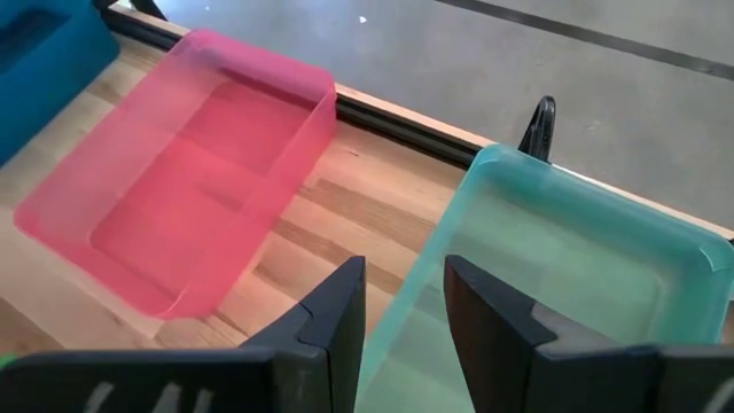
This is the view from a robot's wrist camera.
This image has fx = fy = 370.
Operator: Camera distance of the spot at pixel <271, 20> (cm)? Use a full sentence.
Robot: In camera coordinates, the spot at pixel <271, 20> has a depth of 187.7 centimetres.
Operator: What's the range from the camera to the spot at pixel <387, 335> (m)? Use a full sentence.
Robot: In camera coordinates, the spot at pixel <387, 335> has a depth of 0.311 metres.
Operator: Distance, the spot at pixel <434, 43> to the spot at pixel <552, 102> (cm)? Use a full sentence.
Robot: The estimated distance from the spot at pixel <552, 102> to the spot at pixel <434, 43> is 150.7 centimetres.
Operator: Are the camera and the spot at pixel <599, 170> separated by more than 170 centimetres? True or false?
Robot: false
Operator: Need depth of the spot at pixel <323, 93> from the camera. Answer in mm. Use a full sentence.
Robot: The camera is separated from the spot at pixel <323, 93> by 388 millimetres.
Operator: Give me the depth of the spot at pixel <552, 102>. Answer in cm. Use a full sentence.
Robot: In camera coordinates, the spot at pixel <552, 102> has a depth of 34.2 centimetres.
